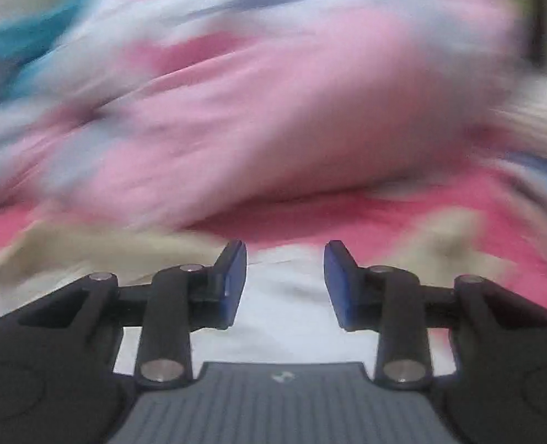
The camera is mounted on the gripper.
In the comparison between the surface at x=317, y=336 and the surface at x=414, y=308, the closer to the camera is the surface at x=414, y=308.
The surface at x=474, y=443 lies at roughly 4.5 centimeters from the camera.
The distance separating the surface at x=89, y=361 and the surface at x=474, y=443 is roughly 5.9 centimeters.
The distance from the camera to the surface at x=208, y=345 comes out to 25.5 centimeters.
